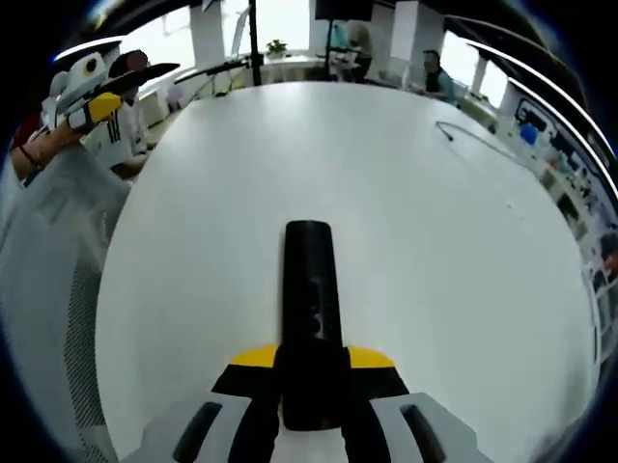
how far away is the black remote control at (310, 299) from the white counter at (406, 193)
Estimated: 0.169 meters.
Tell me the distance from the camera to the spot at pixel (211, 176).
About 0.219 meters.
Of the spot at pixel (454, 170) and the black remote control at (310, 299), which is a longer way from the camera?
The spot at pixel (454, 170), I'd say.
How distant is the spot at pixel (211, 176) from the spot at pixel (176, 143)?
They're about 0.182 meters apart.
